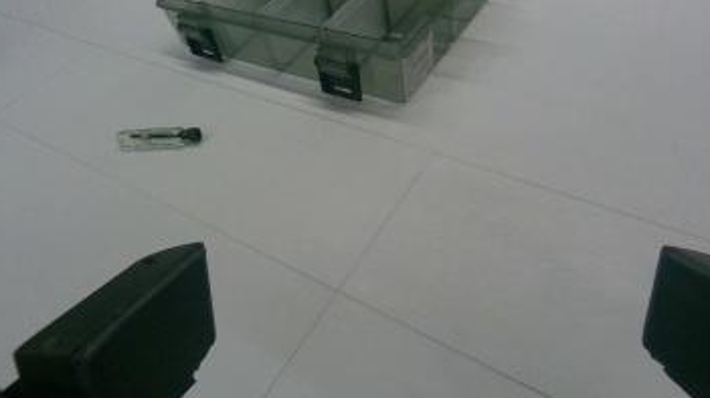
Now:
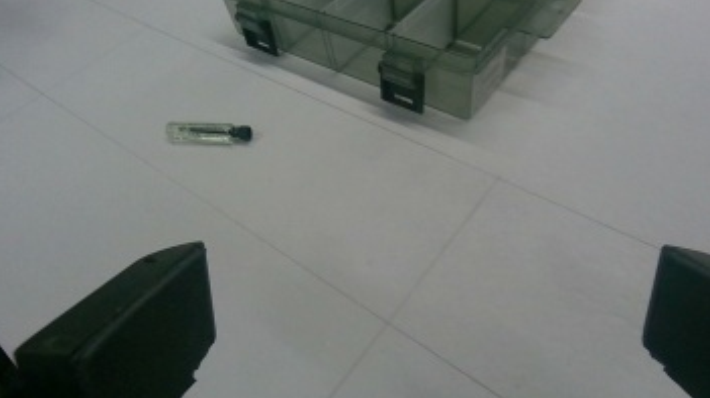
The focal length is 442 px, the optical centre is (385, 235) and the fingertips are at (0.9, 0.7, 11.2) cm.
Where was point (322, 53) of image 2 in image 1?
[265, 55]
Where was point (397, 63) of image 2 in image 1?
[332, 55]
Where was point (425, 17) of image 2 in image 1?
[357, 10]
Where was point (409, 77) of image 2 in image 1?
[343, 67]
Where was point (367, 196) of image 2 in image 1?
[313, 181]
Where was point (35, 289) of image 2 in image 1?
out of view
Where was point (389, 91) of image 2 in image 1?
[329, 84]
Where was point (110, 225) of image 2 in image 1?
[68, 233]
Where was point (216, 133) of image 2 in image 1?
[166, 136]
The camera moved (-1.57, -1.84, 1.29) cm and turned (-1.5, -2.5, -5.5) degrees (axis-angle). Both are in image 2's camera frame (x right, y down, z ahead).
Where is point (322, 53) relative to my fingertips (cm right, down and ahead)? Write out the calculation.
Match in image 1: (265, 55)
Lens distortion: small
Without the rotation = (265, 55) rotated by (1.5, 2.5, 5.5) degrees = (303, 33)
Parallax in y = 33 - 53 = -20 px
Pixels from centre = 33 - 235 = -202 px
Depth = (focal length · move down - pixels from centre · move ahead) / parallax = (442 · (-1.84) - (-202) · 1.29) / (-20) = (-813.28 - (-260.58)) / (-20) = -552.7 / (-20) = 27.6 cm
Right of the camera ≈ -4.0 cm
Down from the camera ≈ -11.5 cm
From the fingertips = (right, down, depth) - fingertips = (-4.0, -11.5, 27.6) - (0.9, 0.7, 11.2) = (-4.9, -12.2, 16.4) cm
Between the fingers? no
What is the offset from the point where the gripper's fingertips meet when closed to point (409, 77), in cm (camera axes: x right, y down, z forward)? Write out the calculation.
Match in image 1: (343, 67)
Lens distortion: small
Without the rotation = (343, 67) rotated by (1.5, 2.5, 5.5) degrees = (379, 52)
Parallax in x = 379 - 409 = -30 px
Pixels from centre = 379 - 385 = -6 px
Depth = (focal length · move right - pixels from centre · move ahead) / parallax = (442 · (-1.57) - (-6) · 1.29) / (-30) = (-693.94 - (-7.74)) / (-30) = -686.2 / (-30) = 22.9 cm
Right of the camera = (x - centre x) · depth / focal length = (409 - 385) · 22.9 / 442 = 1.2 cm
Down from the camera = (y - centre y) · depth / focal length = (77 - 235) · 22.9 / 442 = -8.2 cm
From the fingertips = (right, down, depth) - fingertips = (1.2, -8.2, 22.9) - (0.9, 0.7, 11.2) = (0.3, -8.9, 11.7) cm
Between the fingers? no
